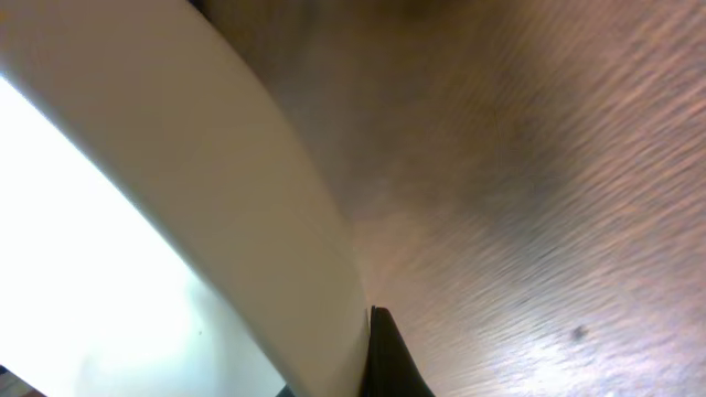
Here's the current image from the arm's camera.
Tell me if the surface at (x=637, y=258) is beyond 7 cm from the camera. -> yes
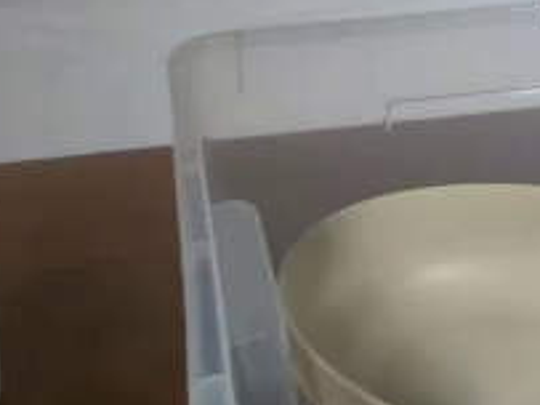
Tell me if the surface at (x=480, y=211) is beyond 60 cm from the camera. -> no
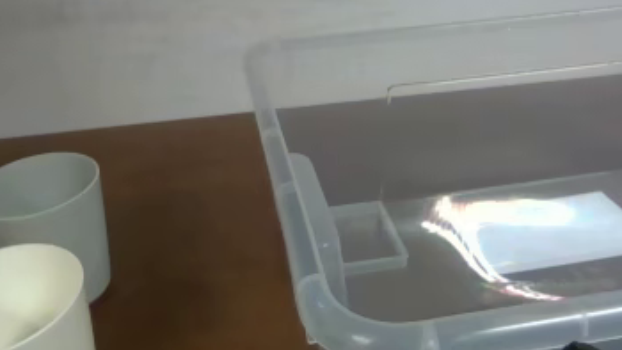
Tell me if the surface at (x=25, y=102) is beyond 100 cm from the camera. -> no
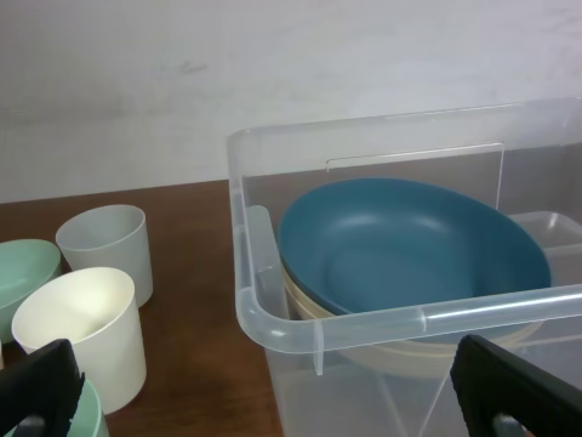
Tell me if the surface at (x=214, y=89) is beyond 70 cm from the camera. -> no
